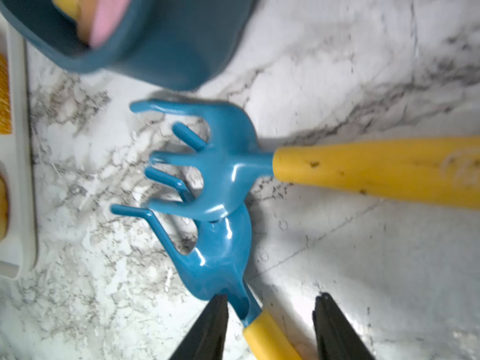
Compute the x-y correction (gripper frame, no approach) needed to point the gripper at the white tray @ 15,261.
34.1 cm left / 12.4 cm down
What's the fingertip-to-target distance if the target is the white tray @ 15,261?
around 39.1 cm
